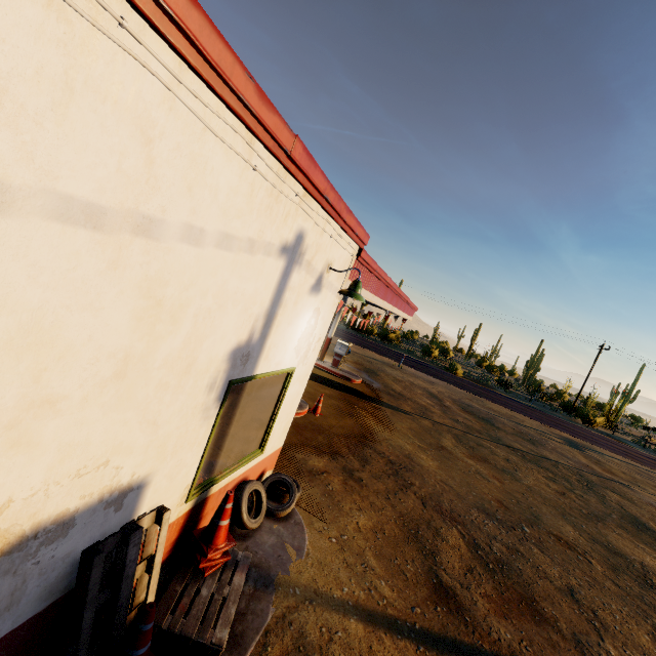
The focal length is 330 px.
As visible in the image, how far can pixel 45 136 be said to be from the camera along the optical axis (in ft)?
4.88

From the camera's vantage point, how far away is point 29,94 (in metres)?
1.39

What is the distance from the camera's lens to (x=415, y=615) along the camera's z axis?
4727 millimetres

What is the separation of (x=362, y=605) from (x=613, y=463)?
22173 millimetres

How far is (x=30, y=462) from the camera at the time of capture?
2008mm

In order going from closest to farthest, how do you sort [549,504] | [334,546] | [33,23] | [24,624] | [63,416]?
[33,23] → [63,416] → [24,624] → [334,546] → [549,504]

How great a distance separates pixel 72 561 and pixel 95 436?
118 centimetres

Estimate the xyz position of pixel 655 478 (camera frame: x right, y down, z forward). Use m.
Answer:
(19.39, 8.89, 19.42)

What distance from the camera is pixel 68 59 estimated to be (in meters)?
1.45

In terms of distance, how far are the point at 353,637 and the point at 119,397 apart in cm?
410

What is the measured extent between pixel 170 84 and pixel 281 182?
1.35 m

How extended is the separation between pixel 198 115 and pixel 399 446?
34.7 ft

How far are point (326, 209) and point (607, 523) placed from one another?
44.6ft

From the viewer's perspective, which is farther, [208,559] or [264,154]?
[208,559]

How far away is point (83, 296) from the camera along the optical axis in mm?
1909

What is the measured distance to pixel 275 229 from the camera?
3355 mm

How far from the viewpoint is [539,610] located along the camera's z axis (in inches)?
228

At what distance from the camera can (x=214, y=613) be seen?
11.8 ft

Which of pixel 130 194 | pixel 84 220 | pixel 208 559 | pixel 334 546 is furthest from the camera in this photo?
pixel 334 546

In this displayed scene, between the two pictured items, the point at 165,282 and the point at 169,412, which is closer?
the point at 165,282

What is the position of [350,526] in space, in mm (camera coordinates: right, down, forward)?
(405, 3642, 6023)

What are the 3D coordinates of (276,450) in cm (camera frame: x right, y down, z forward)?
(-97, 229, 612)

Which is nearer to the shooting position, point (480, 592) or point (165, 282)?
point (165, 282)
